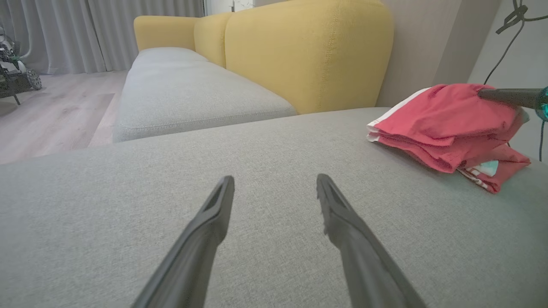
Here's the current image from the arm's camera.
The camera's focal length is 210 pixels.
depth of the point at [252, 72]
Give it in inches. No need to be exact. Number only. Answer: 44
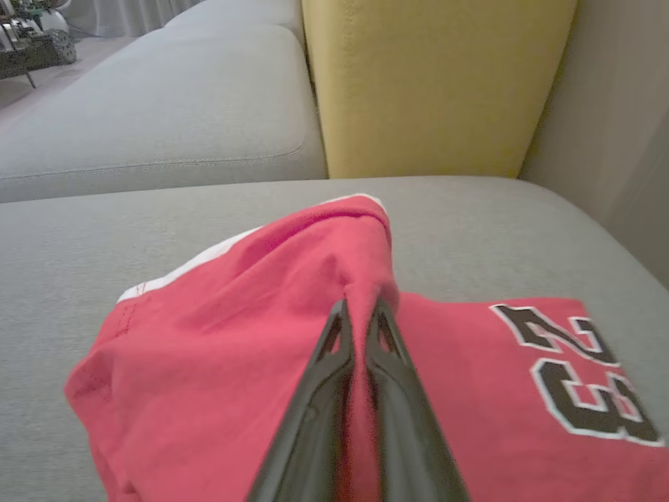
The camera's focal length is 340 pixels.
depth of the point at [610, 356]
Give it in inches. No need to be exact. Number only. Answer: 8
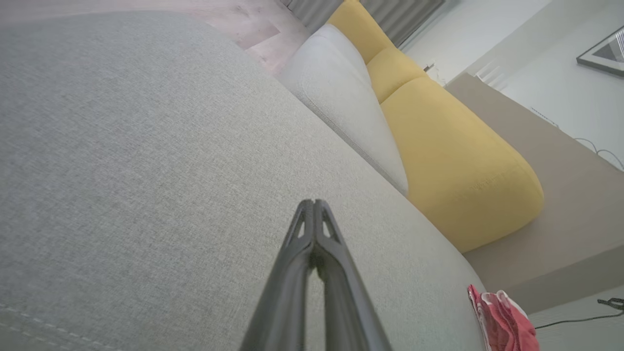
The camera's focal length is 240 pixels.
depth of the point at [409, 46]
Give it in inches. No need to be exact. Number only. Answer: 118
